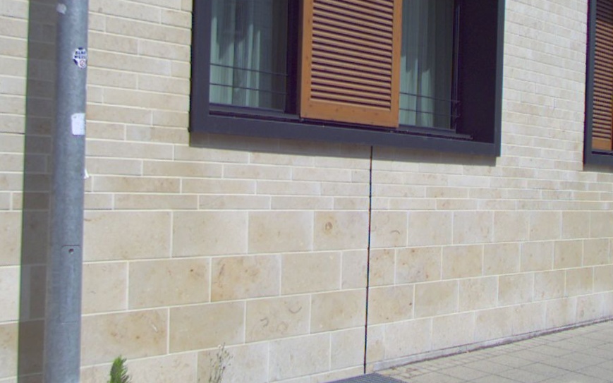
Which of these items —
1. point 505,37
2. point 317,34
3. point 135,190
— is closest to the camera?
point 135,190

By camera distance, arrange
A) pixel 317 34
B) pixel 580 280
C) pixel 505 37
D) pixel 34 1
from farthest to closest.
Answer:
pixel 580 280
pixel 505 37
pixel 317 34
pixel 34 1

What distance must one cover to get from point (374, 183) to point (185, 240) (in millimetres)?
1592

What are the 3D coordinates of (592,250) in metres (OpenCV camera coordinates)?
(2.84, 0.56, 7.04)

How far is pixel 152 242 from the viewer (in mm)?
3942

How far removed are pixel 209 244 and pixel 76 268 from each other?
1045mm

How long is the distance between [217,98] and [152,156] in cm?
118

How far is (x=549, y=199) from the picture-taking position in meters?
6.50

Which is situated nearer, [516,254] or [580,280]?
[516,254]

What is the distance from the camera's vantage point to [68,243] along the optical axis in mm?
3253

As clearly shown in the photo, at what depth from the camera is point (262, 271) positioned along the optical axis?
444cm

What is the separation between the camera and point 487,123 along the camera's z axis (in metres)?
5.99

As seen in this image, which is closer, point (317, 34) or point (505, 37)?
point (317, 34)

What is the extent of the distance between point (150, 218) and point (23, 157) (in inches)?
30.5

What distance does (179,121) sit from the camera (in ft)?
13.3

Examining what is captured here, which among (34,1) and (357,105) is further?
(357,105)

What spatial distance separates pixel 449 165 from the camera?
221 inches

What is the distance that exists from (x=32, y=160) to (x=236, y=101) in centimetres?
184

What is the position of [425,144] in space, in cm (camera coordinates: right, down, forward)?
(88, -34, 526)

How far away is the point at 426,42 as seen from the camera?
6406 mm

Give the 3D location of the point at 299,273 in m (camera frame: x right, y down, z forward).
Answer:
(-0.05, 0.52, 4.63)

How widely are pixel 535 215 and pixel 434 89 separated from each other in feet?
4.65

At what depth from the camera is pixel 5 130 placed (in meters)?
3.45
